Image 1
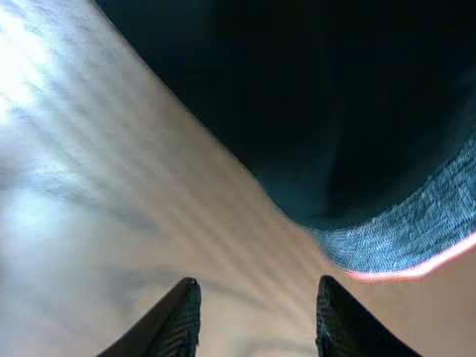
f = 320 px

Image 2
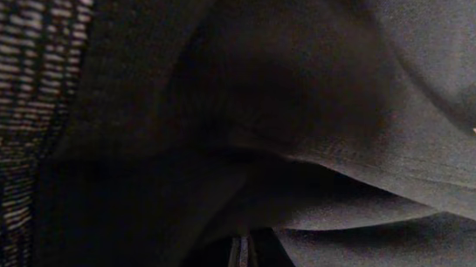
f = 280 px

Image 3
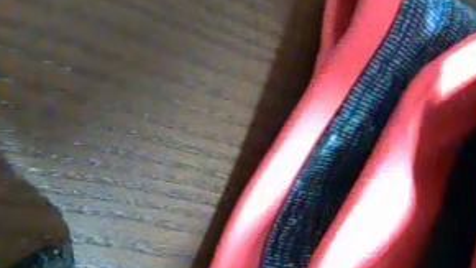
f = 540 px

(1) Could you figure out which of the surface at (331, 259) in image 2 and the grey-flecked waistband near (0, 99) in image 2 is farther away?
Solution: The surface at (331, 259) in image 2.
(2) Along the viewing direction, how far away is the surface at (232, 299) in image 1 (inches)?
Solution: 7.4 inches.
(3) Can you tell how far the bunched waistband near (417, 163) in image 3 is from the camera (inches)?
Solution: 4.1 inches.
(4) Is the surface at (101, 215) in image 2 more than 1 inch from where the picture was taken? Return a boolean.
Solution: True
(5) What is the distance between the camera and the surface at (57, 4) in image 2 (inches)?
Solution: 1.9 inches.
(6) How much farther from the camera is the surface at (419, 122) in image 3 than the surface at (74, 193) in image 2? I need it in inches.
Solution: 1.3 inches.
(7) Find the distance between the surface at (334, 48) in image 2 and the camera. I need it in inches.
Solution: 3.5 inches.
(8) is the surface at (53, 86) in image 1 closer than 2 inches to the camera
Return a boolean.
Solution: False
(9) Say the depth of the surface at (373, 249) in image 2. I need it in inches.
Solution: 4.9 inches.
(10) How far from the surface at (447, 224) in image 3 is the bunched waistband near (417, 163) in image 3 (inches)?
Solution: 0.8 inches.
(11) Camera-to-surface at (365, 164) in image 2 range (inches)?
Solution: 4.1 inches.
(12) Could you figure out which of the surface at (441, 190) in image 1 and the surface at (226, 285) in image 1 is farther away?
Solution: The surface at (226, 285) in image 1.
